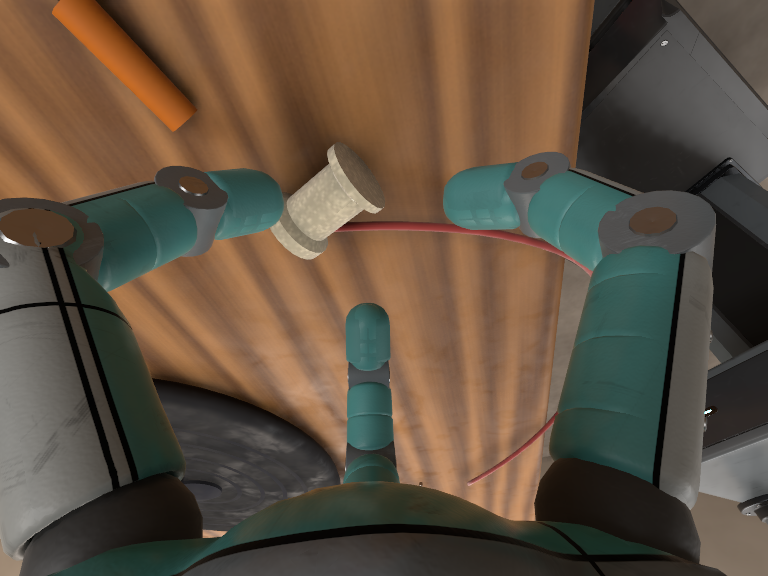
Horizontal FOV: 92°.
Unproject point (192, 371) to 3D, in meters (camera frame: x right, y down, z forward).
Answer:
(-0.188, 0.082, 0.368)

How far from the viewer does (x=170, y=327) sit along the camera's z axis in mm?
323

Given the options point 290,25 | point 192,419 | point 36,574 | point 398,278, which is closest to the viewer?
point 36,574

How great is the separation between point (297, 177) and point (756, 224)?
2.780 feet

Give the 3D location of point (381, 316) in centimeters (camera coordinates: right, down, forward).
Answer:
(-0.1, 1.1, 14.8)

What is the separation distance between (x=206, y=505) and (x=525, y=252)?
0.576m

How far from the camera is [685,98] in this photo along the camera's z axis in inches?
26.11

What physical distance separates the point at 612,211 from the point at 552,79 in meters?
0.168

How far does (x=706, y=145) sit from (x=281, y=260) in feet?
2.853

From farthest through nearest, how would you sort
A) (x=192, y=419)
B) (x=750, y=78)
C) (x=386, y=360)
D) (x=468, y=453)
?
(x=750, y=78) → (x=468, y=453) → (x=192, y=419) → (x=386, y=360)

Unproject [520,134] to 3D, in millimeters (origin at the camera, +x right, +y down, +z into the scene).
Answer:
(81, -91, 223)

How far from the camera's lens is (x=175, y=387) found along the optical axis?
0.366 meters

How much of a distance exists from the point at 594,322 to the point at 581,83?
7.91 inches

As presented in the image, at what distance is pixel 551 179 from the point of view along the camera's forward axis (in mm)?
89

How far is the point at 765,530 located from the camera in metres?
1.901

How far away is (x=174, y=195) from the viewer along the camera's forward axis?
0.275ft

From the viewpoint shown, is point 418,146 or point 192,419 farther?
point 192,419

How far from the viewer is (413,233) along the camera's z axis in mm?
268

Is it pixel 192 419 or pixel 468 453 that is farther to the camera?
pixel 468 453

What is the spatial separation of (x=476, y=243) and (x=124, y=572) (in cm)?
26.5

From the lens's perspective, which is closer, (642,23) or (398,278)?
(398,278)

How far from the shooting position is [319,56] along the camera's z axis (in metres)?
0.190

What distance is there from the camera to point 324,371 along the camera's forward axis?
37.9 cm
